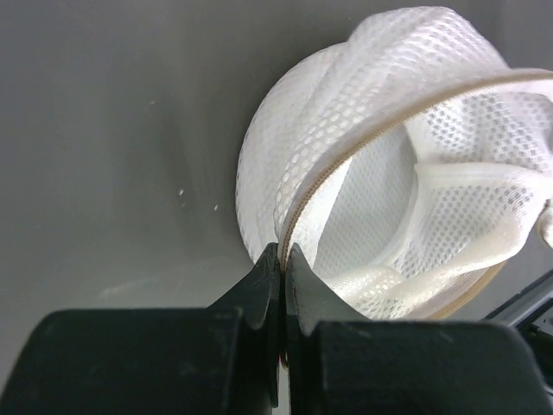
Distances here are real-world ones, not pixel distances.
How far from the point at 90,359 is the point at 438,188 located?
177mm

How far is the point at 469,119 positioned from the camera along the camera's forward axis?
0.160 metres

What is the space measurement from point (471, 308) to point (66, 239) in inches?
15.34

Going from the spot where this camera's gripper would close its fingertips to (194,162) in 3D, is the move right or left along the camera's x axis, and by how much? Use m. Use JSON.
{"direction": "left", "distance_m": 0.045}

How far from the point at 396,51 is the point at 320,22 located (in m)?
0.089

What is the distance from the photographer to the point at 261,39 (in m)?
0.177

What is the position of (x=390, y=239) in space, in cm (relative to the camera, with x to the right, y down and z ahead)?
(6.1, 1.7, 18.8)

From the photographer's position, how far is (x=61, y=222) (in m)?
0.148

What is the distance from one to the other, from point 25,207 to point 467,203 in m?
0.204

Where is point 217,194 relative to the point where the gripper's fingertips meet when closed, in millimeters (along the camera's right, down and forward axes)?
(-36, -26, 34)

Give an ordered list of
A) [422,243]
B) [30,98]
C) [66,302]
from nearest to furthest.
[30,98]
[66,302]
[422,243]

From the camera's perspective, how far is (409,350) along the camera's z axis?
3.2 centimetres

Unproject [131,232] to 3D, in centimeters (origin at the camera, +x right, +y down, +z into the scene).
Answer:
(-7.3, 1.2, 16.4)

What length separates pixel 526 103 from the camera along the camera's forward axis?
0.157 m

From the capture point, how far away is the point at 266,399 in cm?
7.4

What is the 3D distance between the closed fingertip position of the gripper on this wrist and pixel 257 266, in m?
0.037

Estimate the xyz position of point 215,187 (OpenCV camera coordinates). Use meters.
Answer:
(-0.035, -0.011, 0.182)

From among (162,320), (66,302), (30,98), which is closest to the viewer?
(162,320)

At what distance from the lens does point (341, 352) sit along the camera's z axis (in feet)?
0.104

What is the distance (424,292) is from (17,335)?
0.630 feet

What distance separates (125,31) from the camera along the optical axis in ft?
0.476

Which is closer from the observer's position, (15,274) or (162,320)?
(162,320)

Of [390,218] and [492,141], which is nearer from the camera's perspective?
[492,141]

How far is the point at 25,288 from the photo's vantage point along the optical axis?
0.479 feet

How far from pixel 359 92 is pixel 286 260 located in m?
0.066

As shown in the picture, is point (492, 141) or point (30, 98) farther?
point (492, 141)

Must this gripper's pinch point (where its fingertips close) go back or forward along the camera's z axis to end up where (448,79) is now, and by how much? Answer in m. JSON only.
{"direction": "back", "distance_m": 0.023}
